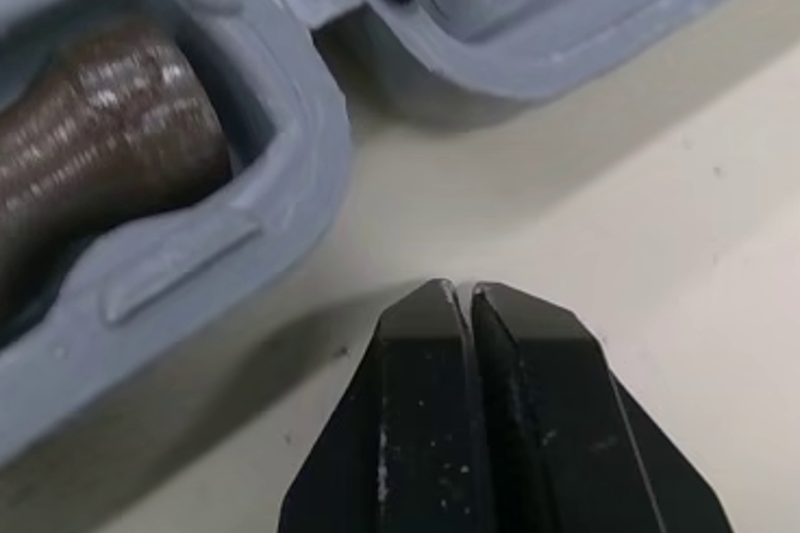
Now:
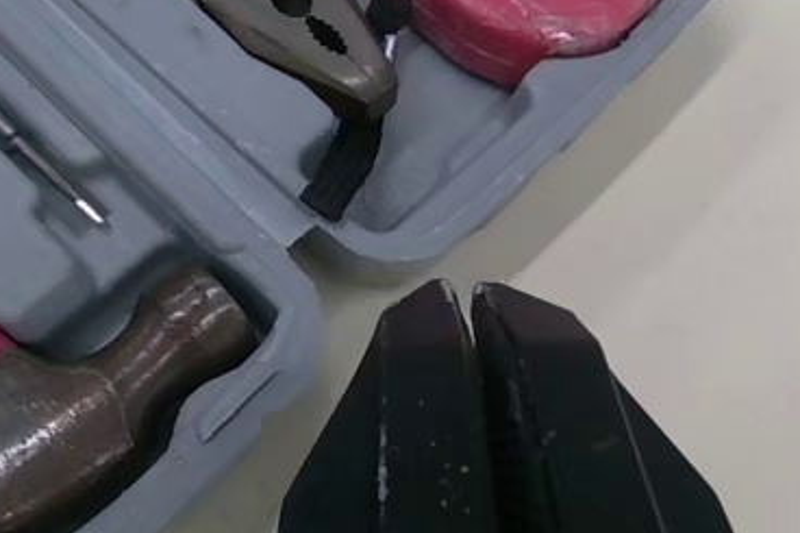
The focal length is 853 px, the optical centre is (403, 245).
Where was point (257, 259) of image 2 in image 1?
[258, 36]
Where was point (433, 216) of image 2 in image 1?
[550, 36]
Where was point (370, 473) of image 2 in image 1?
on the gripper
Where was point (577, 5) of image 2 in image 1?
out of view
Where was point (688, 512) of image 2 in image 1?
on the gripper
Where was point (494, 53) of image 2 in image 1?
out of view
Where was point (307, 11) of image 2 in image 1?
out of view
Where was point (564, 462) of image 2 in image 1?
on the gripper
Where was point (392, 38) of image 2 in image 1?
out of view
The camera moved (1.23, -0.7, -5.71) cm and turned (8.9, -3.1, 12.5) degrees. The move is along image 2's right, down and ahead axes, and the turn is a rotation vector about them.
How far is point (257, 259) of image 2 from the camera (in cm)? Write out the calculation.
Match in image 1: (258, 36)
Lens distortion: small
Corrected for the turn = (258, 36) rotated by (-8.9, 3.1, -12.5) degrees = (281, 203)
Disparity in y = 203 - 259 = -56 px
Pixels from centre = 203 - 245 = -42 px
Depth = (focal length * move down - pixels from centre * move ahead) / disparity = (853 * (-0.7) - (-42) * (-5.71)) / (-56) = (-597.1 - 239.82) / (-56) = -836.92 / (-56) = 14.9 cm
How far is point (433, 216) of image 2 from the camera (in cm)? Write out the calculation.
Match in image 1: (550, 36)
Lens distortion: small
Corrected for the turn = (550, 36) rotated by (-8.9, 3.1, -12.5) degrees = (559, 139)
Disparity in x = 559 - 433 = 126 px
Pixels from centre = 559 - 403 = 156 px
Depth = (focal length * move right - pixels from centre * move ahead) / disparity = (853 * 1.23 - 156 * (-5.71)) / 126 = (1049.19 - (-890.76)) / 126 = 1939.95 / 126 = 15.4 cm
